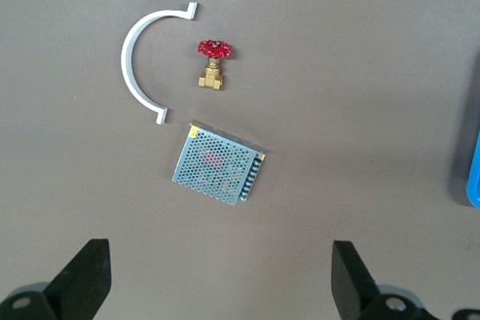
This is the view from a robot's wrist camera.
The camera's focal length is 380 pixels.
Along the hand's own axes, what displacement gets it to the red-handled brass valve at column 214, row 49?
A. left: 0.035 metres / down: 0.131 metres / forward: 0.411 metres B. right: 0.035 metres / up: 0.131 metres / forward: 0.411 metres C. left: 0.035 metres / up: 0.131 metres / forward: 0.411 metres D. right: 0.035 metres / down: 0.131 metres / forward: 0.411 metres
C.
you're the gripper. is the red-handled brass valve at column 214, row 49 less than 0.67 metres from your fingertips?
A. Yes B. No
A.
